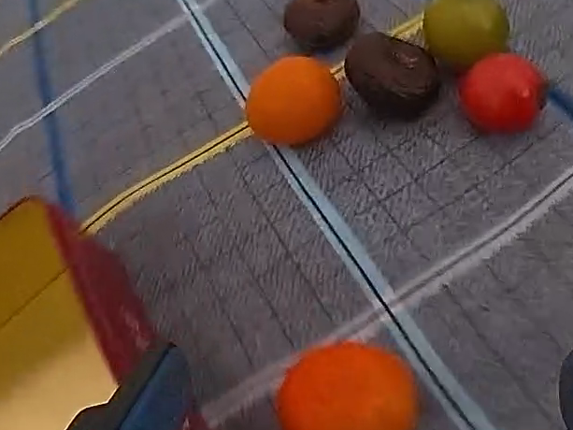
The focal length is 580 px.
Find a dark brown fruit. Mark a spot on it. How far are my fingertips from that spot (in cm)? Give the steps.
Where the fingertips would meet: at (371, 344), depth ≈ 13.1 cm
Dark brown fruit: at (393, 74), depth ≈ 21.7 cm
Ahead = object depth - fingertip depth = 21.7 - 13.1 = 8.6 cm
Right of the fingertips ≈ 0.9 cm
Down from the fingertips ≈ -8.1 cm
Straight-line distance = √(ahead² + right² + down²) = √(8.6² + 0.9² + (-8.1)²) = 11.8 cm
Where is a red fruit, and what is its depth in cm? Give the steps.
Position in the image: (502, 95)
Opposite edges: (459, 93), (546, 93)
Size in pixels = 546 - 459 = 87 px
Actual size ≈ 3.2 cm
Distance = focal length · actual size / size in pixels = 580 · 3.2 / 87 = 21.3 cm
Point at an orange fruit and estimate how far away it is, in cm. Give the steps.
Position in the image: (347, 403)
Opposite edges: (276, 407), (418, 407)
Size in pixels = 418 - 276 = 142 px
Actual size ≈ 4.0 cm
Distance = focal length · actual size / size in pixels = 580 · 4.0 / 142 = 16.3 cm
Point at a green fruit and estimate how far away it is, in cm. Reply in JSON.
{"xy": [465, 27], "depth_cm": 21.7}
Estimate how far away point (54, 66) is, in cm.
32.5
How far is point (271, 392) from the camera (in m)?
0.188
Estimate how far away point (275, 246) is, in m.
0.217
